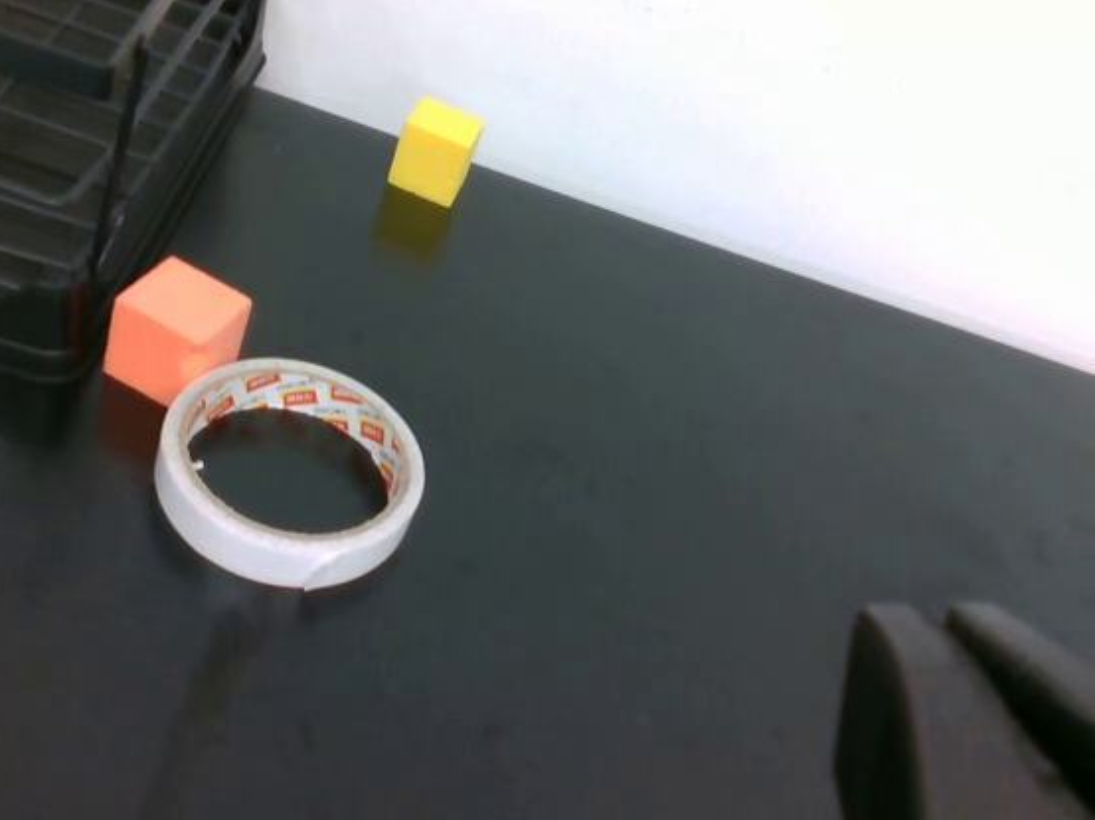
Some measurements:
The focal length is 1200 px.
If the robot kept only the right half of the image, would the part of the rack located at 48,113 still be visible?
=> no
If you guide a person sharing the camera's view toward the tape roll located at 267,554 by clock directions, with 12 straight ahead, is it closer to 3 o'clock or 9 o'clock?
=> 9 o'clock
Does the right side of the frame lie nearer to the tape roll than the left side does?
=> no
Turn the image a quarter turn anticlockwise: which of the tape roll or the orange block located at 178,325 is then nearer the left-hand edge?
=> the orange block
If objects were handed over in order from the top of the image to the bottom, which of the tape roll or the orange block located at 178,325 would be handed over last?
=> the tape roll
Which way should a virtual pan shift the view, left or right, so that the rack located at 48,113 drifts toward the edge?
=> right
